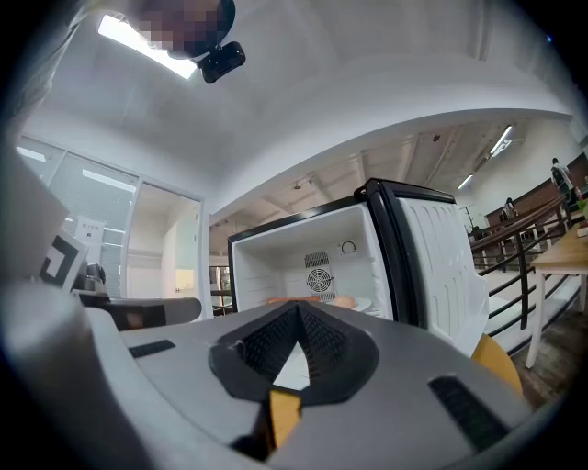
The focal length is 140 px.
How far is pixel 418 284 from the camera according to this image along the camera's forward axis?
6.43 inches

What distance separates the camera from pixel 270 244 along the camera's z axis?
0.405 m

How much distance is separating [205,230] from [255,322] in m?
2.113

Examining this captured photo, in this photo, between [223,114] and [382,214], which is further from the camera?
[223,114]

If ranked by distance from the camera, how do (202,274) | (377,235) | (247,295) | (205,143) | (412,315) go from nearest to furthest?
(412,315) < (377,235) < (247,295) < (202,274) < (205,143)

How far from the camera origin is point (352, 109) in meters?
1.084

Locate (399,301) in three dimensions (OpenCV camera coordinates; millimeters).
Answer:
(160, 106, 178)

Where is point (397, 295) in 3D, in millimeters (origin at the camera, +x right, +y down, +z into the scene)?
(158, 97, 182)

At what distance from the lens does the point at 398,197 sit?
20.7cm

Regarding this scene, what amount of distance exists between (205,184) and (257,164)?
3.266 feet

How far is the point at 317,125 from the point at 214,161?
1.895m

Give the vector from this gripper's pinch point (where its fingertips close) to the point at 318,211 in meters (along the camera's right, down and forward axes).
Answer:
(0.051, -0.101, 0.185)

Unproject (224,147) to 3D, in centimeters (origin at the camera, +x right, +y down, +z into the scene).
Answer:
(-138.0, -165.0, 221.4)

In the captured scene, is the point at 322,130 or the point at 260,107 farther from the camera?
the point at 260,107

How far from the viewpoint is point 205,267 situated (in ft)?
5.294

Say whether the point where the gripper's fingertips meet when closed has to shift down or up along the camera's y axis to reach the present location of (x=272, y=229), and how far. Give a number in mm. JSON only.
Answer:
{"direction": "up", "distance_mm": 65}

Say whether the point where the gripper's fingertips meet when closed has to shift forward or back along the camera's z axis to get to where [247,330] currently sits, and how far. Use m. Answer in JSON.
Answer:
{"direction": "back", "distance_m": 0.047}

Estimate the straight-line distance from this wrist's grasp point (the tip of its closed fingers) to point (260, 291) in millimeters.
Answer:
362

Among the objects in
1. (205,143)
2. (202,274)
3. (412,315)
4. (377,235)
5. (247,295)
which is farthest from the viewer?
(205,143)

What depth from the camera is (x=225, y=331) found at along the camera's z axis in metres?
0.054

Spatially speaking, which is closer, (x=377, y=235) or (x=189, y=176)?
(x=377, y=235)

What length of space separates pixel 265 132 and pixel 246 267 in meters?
2.026

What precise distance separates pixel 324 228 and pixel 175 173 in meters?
2.249

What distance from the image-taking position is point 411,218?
0.649ft

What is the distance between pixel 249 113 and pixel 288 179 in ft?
4.928

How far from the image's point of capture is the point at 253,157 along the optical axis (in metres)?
1.687

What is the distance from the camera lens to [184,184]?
1.578m
